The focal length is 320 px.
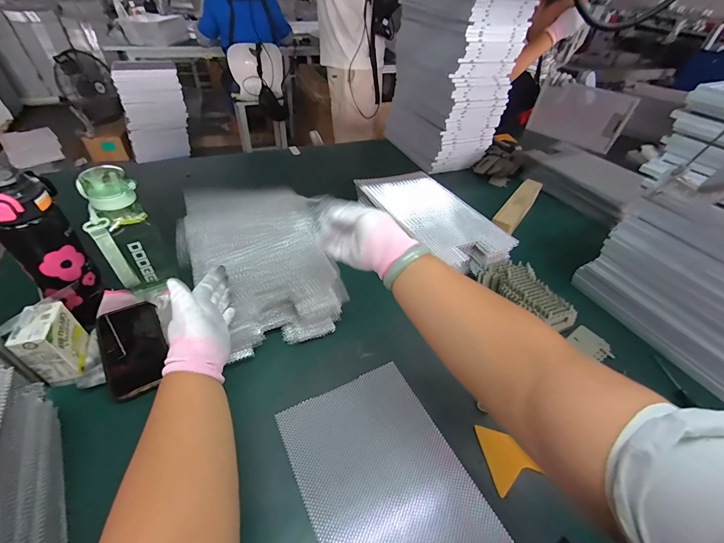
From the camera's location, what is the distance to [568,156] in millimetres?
971

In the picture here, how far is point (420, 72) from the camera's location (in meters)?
0.99

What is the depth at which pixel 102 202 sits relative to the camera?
47.1 centimetres

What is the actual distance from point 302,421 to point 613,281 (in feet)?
2.06

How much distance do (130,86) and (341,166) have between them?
1.70m

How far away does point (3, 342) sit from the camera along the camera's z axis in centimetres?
39.6

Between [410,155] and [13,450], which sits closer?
[13,450]

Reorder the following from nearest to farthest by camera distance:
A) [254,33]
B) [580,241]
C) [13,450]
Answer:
[13,450] < [580,241] < [254,33]

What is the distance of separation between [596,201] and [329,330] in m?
0.82

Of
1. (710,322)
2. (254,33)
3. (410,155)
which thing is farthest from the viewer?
(254,33)

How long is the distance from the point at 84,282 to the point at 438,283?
0.53m

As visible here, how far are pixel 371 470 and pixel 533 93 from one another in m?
1.60

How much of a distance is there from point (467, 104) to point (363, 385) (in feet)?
2.79

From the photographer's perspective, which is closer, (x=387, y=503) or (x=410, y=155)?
(x=387, y=503)

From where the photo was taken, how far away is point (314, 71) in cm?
212.6

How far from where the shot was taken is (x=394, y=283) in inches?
15.94

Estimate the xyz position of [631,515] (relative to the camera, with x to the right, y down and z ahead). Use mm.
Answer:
(166, 150, 199)

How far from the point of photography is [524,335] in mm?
315

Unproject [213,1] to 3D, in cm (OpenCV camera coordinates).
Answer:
(-83.8, -152.3, 182.5)

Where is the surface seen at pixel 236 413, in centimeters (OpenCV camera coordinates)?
(-17.9, 20.1, 46.1)

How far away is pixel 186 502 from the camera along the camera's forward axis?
0.817ft

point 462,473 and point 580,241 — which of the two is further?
point 580,241

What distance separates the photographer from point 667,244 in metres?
0.55
